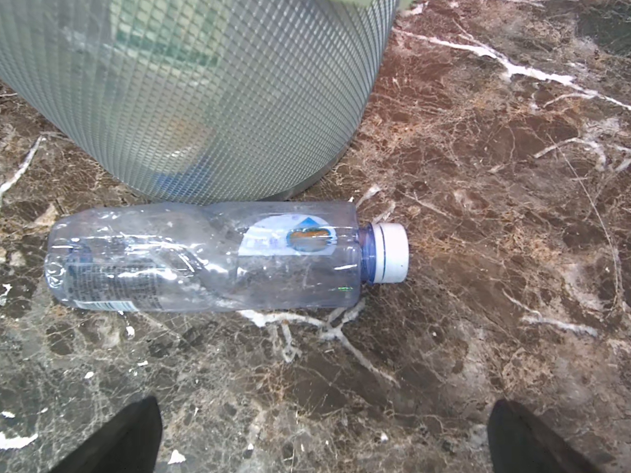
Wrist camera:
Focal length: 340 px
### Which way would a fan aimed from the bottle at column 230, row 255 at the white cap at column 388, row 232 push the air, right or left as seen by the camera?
right

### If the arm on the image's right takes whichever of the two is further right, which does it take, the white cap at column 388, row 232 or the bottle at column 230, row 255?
the white cap

